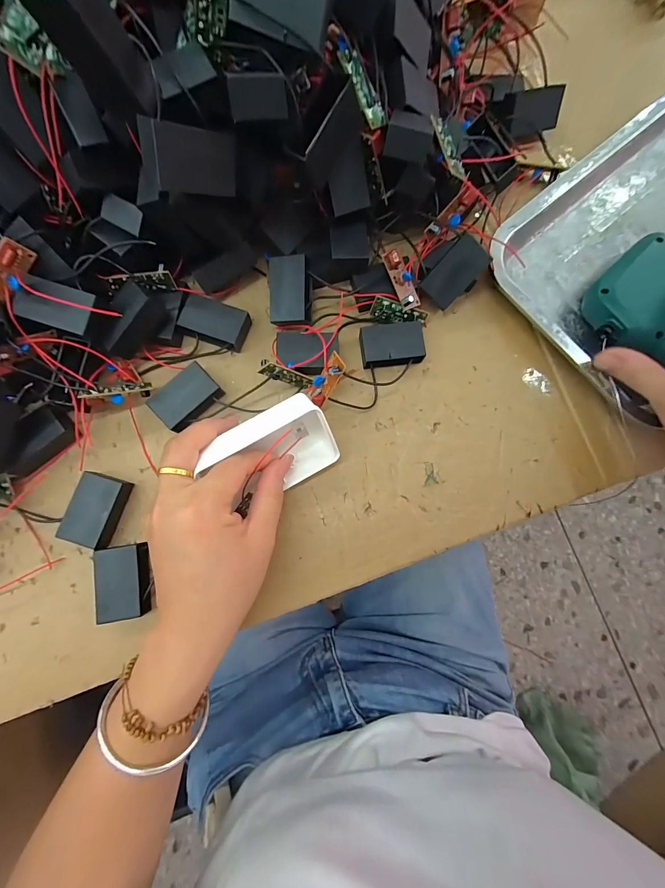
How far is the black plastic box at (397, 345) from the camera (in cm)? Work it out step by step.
Edge pixels: (360, 347), (424, 341)
Actual span ≈ 5.1 cm
Span in the image = √((424 − 360)² + (347 − 341)²) = 64 px
Focal length ≈ 340 px
Distance from the camera = focal length × actual span / span in the image = 340 × 5.1 / 64 = 27.1 cm
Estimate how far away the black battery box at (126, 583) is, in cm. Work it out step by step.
Edge pixels: (122, 545), (122, 621)
Actual span ≈ 5.2 cm
Span in the image = 621 − 545 = 76 px
Distance from the camera = focal length × actual span / span in the image = 340 × 5.2 / 76 = 23.3 cm
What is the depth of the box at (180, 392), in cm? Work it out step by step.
Edge pixels: (158, 419), (209, 374)
Actual span ≈ 5.1 cm
Span in the image = √((209 − 158)² + (419 − 374)²) = 68 px
Distance from the camera = focal length × actual span / span in the image = 340 × 5.1 / 68 = 25.5 cm
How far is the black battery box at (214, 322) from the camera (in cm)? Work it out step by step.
Edge pixels: (181, 309), (247, 334)
Actual span ≈ 5.5 cm
Span in the image = √((247 − 181)² + (334 − 309)²) = 71 px
Distance from the camera = focal length × actual span / span in the image = 340 × 5.5 / 71 = 26.3 cm
